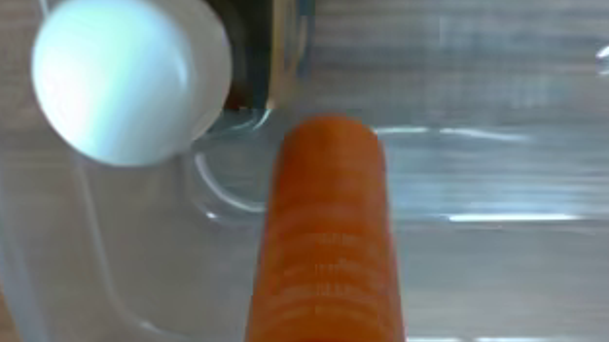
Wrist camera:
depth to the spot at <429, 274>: 240 mm
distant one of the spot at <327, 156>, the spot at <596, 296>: The spot at <596, 296>
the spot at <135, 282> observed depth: 256 mm
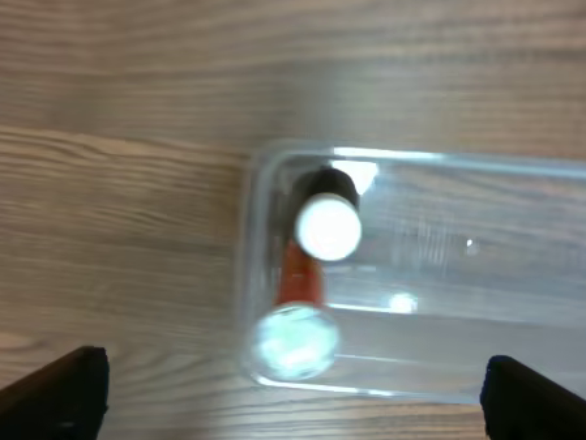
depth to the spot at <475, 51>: 289 mm
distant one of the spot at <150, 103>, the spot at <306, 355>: The spot at <150, 103>
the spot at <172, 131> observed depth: 301 mm
